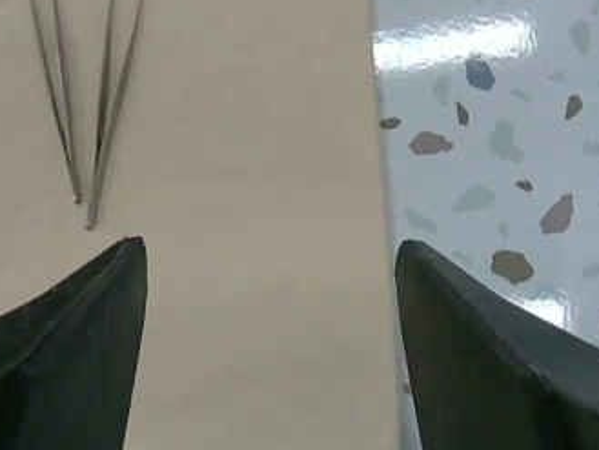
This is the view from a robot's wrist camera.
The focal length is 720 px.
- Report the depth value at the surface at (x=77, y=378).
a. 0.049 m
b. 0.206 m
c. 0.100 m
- c. 0.100 m
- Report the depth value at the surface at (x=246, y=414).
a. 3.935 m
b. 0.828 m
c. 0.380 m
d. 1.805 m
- c. 0.380 m
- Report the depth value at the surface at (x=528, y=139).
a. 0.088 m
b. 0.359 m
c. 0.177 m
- b. 0.359 m
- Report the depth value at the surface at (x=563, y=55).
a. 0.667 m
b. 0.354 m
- b. 0.354 m
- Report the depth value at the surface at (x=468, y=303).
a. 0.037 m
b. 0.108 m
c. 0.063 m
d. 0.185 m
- b. 0.108 m
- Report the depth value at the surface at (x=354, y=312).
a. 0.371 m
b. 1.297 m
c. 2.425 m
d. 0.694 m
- a. 0.371 m
